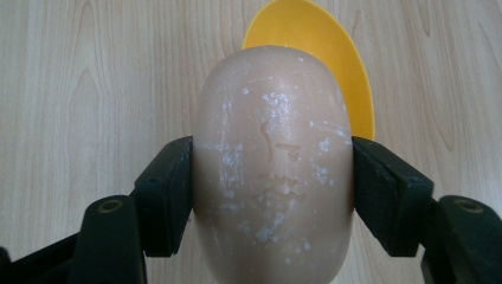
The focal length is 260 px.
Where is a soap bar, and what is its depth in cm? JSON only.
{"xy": [272, 179], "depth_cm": 7.4}
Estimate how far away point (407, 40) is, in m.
0.218
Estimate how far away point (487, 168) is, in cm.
20.2
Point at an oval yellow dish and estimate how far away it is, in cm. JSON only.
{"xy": [291, 24], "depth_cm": 16.4}
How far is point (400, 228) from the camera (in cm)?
6.8
